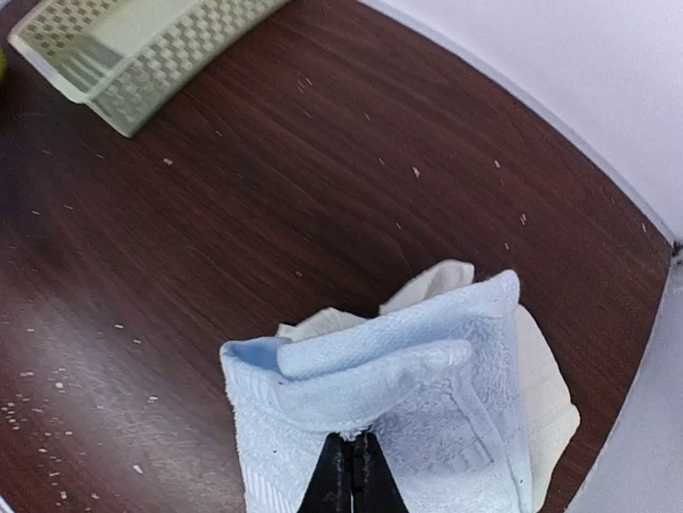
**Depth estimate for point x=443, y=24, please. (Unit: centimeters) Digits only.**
35.4

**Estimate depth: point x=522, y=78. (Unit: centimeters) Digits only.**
35.0

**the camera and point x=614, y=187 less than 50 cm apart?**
yes

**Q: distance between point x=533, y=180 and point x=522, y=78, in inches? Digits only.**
5.2

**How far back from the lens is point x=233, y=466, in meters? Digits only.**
0.245

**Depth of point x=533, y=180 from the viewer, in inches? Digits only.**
12.8

